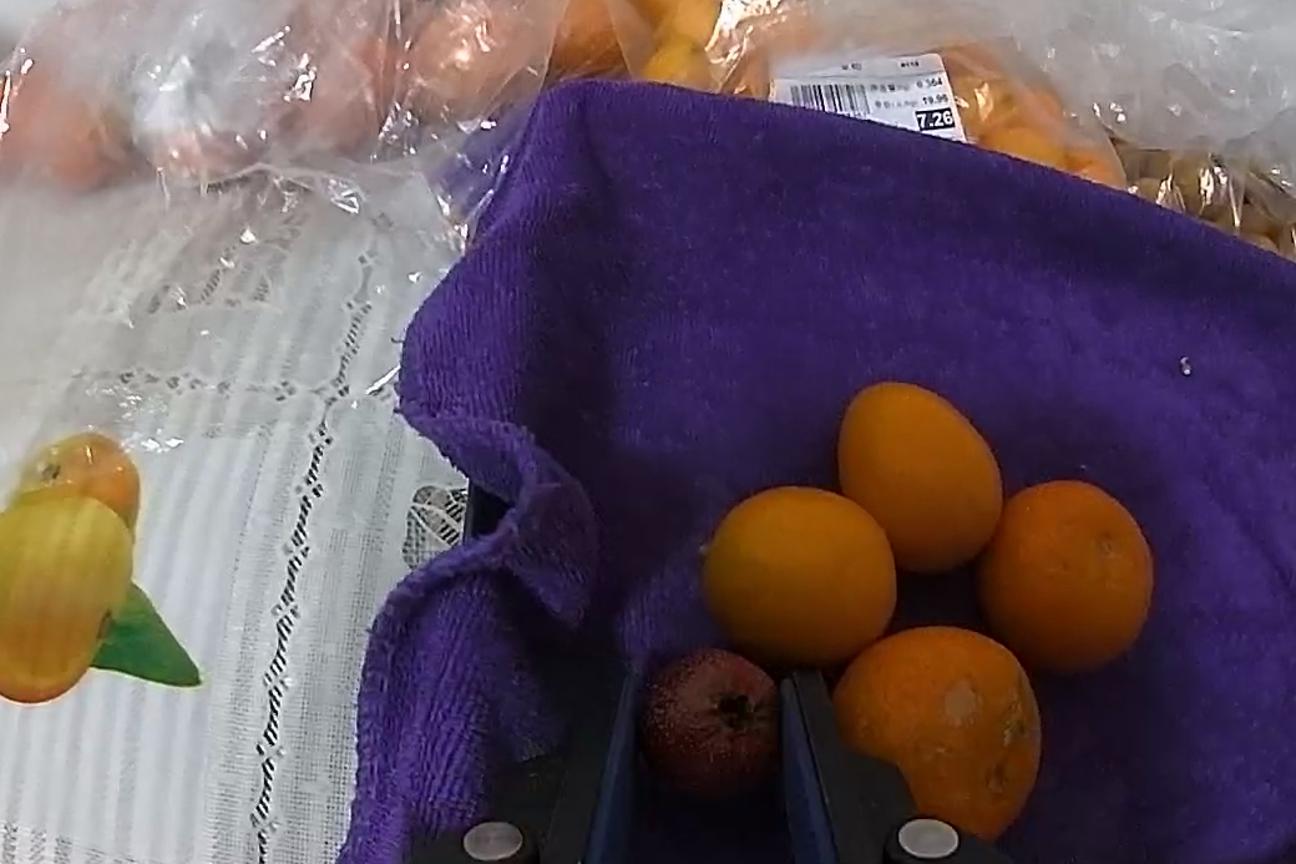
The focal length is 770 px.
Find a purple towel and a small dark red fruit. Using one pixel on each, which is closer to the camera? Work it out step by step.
Purple towel: pixel (844, 284), depth ≈ 19.2 cm
Small dark red fruit: pixel (709, 721), depth ≈ 11.4 cm
Comparison: 11.4 < 19.2
Closer: small dark red fruit
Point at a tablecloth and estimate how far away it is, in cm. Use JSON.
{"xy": [46, 571], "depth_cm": 12.4}
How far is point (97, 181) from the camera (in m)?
0.17
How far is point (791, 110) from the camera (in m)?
0.18
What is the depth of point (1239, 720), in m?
0.16
